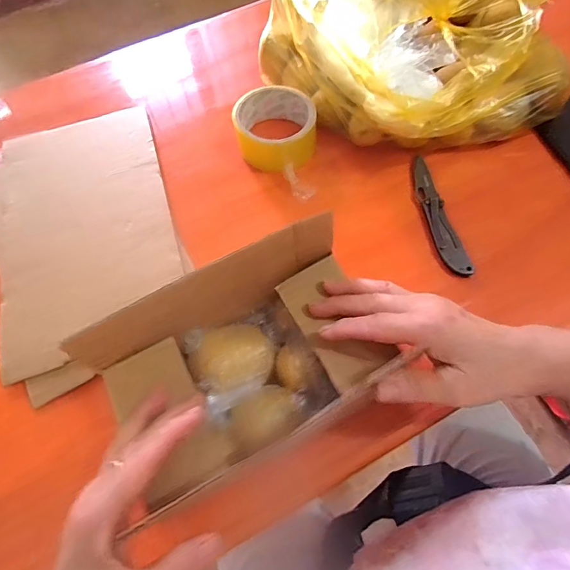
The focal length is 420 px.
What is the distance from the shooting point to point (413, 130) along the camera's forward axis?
416mm

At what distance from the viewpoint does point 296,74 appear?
1.604 feet

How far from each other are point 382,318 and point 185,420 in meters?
0.14

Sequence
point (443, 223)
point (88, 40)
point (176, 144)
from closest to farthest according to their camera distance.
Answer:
point (443, 223), point (176, 144), point (88, 40)

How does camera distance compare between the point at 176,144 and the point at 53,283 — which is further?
the point at 176,144

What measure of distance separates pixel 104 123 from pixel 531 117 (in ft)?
1.69

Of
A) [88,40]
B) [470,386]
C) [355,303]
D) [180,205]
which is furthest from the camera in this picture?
[88,40]

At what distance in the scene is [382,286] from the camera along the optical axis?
314 millimetres

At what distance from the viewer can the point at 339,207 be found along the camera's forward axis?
0.48 m

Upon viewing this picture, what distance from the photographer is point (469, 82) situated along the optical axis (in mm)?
400

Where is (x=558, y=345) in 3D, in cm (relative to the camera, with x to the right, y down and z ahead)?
(18.0, 3.9, 27.6)

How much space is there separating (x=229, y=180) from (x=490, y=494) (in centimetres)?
38.6

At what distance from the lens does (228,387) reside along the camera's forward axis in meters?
0.33

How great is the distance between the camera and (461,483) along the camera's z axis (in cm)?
45.5

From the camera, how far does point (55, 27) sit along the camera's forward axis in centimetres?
166.8

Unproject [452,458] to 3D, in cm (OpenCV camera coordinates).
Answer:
(19.8, 20.2, 50.6)

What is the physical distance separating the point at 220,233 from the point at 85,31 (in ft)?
5.64

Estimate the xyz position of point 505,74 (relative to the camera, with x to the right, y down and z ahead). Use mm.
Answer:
(235, -226, 425)

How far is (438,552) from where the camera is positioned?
252 mm

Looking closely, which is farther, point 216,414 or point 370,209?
point 370,209

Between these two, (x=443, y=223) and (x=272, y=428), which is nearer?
(x=272, y=428)

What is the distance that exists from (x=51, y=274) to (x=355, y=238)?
33.0 cm
